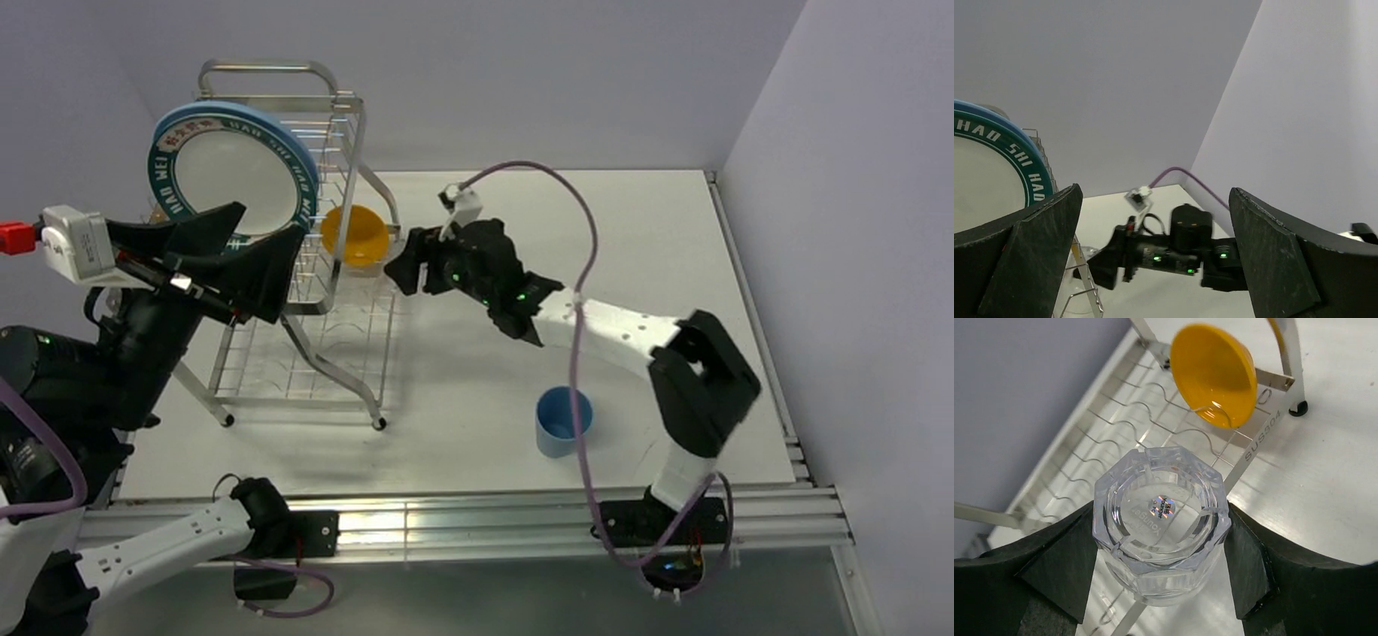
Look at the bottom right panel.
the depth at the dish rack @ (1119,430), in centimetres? 49.1 cm.
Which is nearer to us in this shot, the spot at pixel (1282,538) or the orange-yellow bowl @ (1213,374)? The spot at pixel (1282,538).
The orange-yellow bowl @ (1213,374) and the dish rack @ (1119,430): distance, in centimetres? 22.5 cm.
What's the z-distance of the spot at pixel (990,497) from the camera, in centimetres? 57.3 cm.
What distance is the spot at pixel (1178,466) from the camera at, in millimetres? 134 mm.
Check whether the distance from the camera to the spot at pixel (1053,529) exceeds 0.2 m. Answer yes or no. No.
